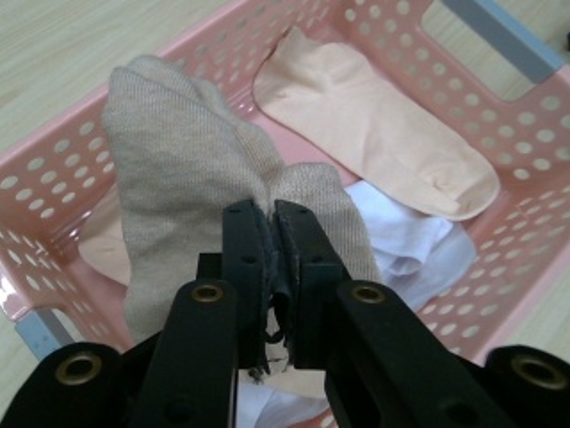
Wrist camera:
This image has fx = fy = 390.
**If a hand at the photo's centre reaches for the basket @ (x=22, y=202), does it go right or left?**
Left

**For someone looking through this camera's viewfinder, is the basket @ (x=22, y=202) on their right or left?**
Left

